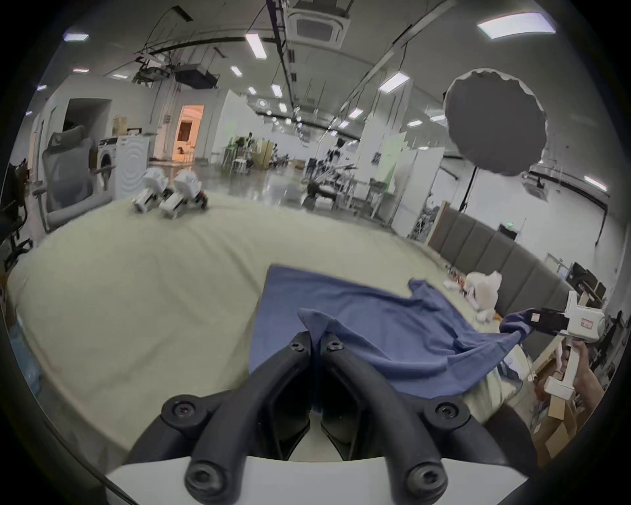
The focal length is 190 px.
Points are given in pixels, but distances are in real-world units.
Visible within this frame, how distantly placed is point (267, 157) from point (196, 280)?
723.8 centimetres

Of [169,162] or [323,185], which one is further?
[169,162]

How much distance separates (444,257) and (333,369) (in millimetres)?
1334

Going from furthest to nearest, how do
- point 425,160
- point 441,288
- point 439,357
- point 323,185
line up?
point 323,185
point 425,160
point 441,288
point 439,357

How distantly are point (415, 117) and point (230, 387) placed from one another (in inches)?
324.15

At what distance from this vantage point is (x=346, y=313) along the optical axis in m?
0.402

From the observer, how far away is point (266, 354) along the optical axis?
0.259m

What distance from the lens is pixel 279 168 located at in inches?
259.24

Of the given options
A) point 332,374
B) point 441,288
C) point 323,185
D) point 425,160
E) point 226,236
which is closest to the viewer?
point 332,374

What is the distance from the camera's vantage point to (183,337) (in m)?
0.229

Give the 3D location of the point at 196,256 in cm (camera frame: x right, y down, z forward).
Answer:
(-31.2, 1.1, 42.4)

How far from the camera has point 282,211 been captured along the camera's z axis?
0.980m

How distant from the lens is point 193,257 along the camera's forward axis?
16.30 inches

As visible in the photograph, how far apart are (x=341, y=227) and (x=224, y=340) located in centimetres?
87.5

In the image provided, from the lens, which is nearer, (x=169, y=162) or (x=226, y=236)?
(x=226, y=236)

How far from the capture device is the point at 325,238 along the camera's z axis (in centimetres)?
79.0

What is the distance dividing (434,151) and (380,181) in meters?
1.438

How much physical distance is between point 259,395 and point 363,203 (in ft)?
17.954

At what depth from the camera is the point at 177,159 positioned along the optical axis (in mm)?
5010

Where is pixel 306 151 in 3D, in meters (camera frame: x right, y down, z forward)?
(-0.373, -3.950, 6.568)

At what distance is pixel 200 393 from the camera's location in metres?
0.169

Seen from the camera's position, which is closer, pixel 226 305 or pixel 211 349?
pixel 211 349

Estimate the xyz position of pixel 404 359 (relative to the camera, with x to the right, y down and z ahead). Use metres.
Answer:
(0.183, 0.220, 0.316)
